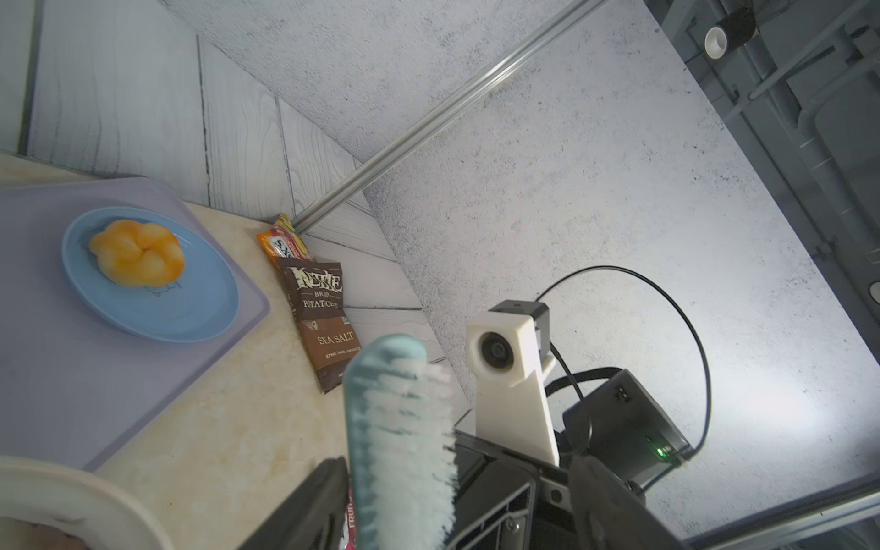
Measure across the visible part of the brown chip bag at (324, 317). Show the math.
Actual span ≈ 10.4 cm
Edge pixels: (297, 326), (343, 311)
Span in the image = √((343 - 297)² + (326 - 311)²) = 48 px
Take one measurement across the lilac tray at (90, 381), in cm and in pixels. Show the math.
Actual span ≈ 33.7 cm
Edge pixels: (134, 177), (134, 434)
Span in the image = 434 - 177 = 257 px
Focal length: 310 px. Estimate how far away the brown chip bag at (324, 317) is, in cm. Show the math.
Distance = focal length · actual span / span in the image = 310 · 10.4 / 48 = 67.2 cm
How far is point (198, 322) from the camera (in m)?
0.437
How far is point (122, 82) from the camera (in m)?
0.388
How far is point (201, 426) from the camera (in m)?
0.389
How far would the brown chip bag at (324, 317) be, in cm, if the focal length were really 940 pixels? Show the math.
Distance = focal length · actual span / span in the image = 940 · 10.4 / 48 = 203.7 cm
